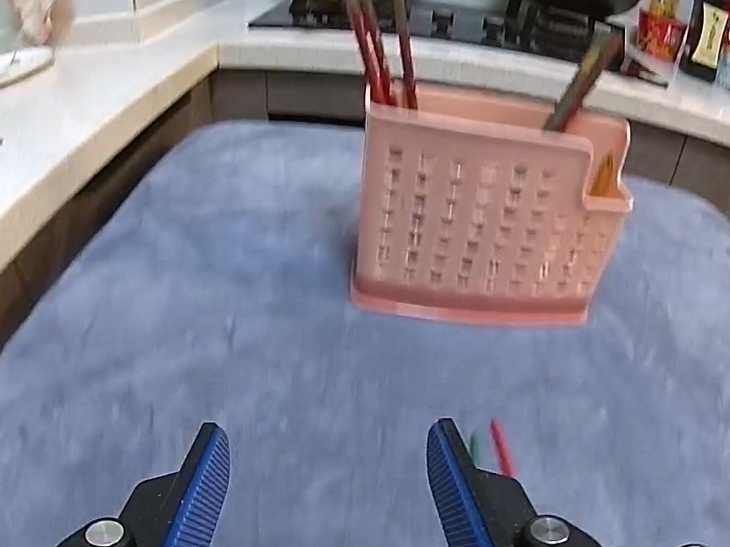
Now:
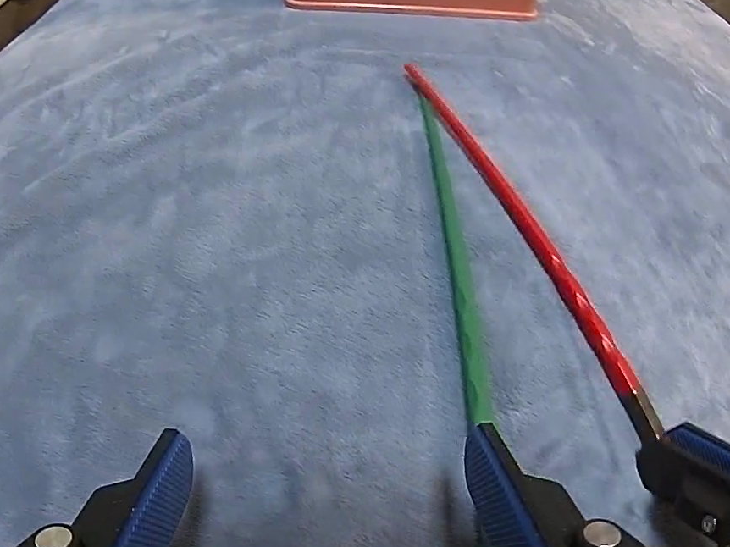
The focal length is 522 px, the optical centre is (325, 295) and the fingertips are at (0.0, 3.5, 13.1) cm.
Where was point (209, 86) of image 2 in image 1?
[277, 426]
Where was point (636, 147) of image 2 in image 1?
[649, 496]
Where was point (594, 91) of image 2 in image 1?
[626, 426]
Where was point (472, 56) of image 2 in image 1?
[522, 395]
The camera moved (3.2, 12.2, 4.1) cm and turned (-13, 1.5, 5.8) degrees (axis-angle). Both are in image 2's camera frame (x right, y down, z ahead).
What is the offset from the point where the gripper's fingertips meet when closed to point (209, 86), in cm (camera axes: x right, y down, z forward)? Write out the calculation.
Same point in image 1: (277, 426)
Lens distortion: too large to triangulate
Depth by eye ≈ 26.1 cm
Right of the camera ≈ -6.2 cm
Down from the camera ≈ -11.3 cm
From the fingertips = (right, down, depth) - fingertips = (-6.2, -11.3, 26.1) - (0.0, 3.5, 13.1) = (-6.2, -14.8, 13.0) cm
Between the fingers? no
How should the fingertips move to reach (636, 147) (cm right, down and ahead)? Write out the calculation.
Same point in image 1: (649, 496)
Lens distortion: too large to triangulate
Depth by eye ≈ 23.6 cm
Right of the camera ≈ 16.7 cm
Down from the camera ≈ -7.9 cm
From the fingertips = (right, down, depth) - fingertips = (16.7, -7.9, 23.6) - (0.0, 3.5, 13.1) = (16.7, -11.4, 10.5) cm
Between the fingers? no
